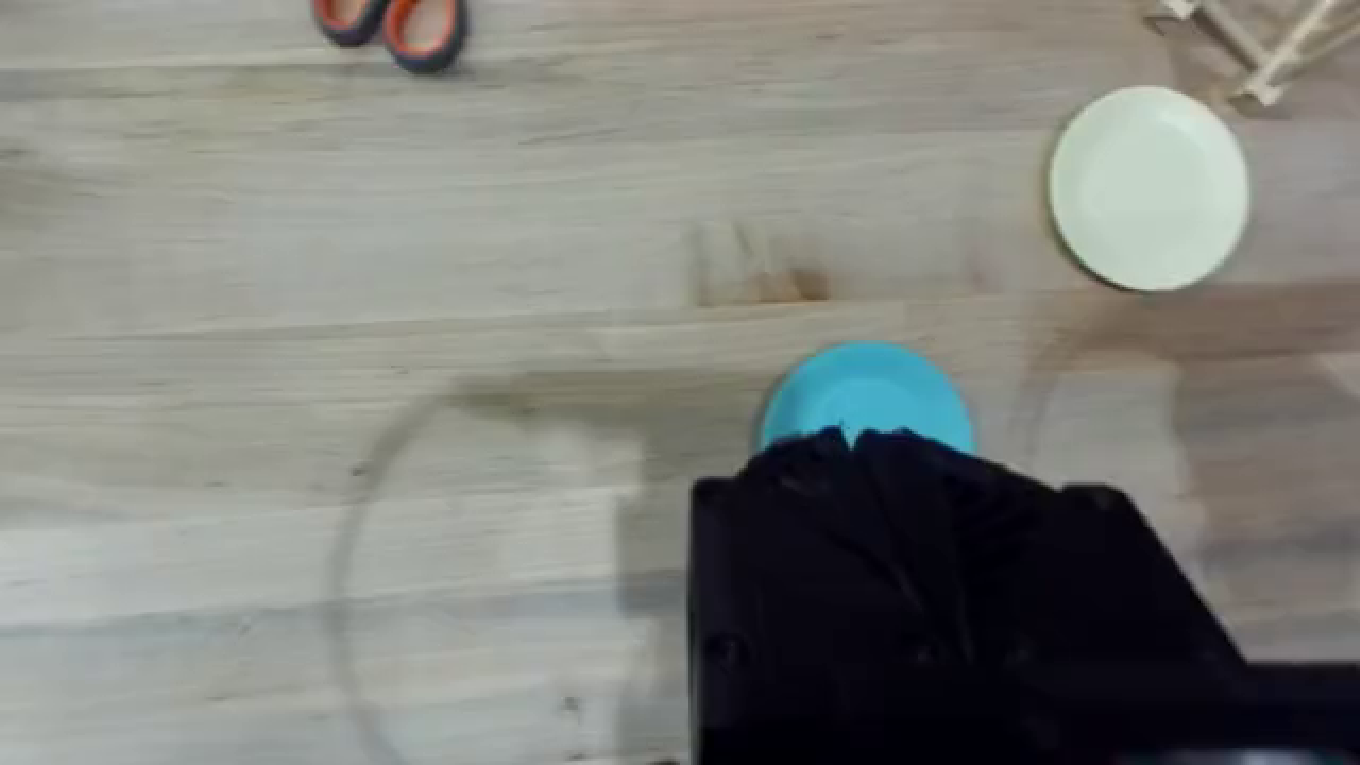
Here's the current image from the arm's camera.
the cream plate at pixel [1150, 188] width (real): 4.5 inches.
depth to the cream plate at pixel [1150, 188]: 17.0 inches.
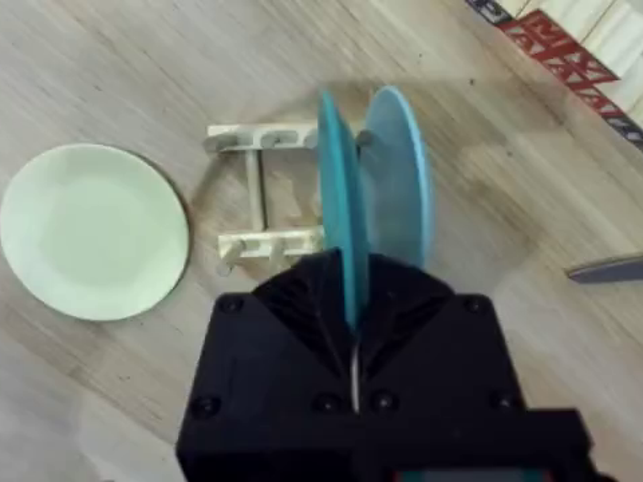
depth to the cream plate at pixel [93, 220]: 12.3 inches.
